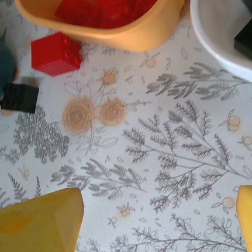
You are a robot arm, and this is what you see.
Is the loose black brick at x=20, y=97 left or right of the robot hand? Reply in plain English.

To center on the loose black brick at x=20, y=97, the arm must translate left.

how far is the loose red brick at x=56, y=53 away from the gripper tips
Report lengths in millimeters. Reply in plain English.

The straight-line distance between the gripper tips and the loose red brick at x=56, y=53 is 198 mm.

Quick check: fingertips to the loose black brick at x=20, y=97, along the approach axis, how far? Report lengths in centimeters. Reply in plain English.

The approach depth from the fingertips to the loose black brick at x=20, y=97 is about 16.9 cm.

